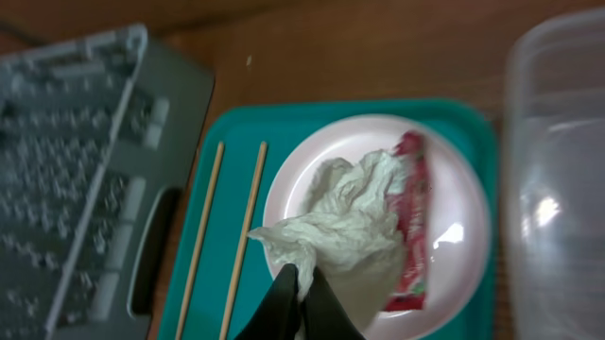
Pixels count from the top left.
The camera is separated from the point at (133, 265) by 13.5 inches.
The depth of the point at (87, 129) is 19.1 inches.
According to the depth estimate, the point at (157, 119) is 14.1 inches from the camera.
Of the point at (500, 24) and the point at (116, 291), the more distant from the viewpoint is the point at (116, 291).
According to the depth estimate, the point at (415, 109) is 10.5 inches from the camera.
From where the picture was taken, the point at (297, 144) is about 12.8 inches away.
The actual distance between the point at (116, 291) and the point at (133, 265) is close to 1.2 inches.
